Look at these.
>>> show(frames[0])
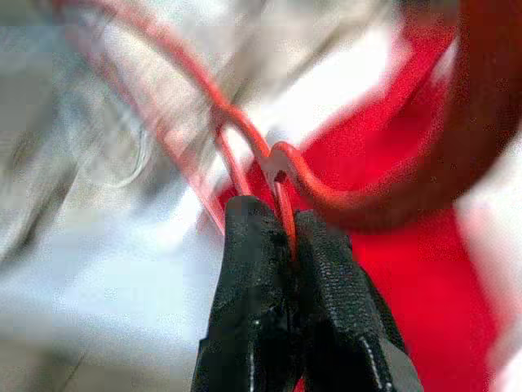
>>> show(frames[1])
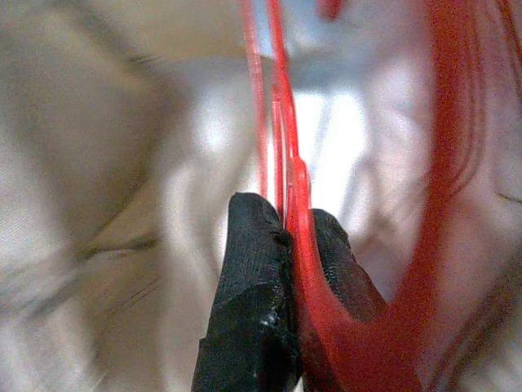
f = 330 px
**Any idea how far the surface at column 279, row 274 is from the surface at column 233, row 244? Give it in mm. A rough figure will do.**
11 mm

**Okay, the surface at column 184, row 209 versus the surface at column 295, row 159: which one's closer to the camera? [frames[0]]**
the surface at column 295, row 159

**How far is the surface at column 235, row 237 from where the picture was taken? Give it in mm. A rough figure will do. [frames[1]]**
67 mm

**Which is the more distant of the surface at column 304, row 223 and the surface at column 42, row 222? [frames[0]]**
the surface at column 42, row 222

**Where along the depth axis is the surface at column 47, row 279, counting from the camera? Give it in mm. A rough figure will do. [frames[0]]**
250 mm

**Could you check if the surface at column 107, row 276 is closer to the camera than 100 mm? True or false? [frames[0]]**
false

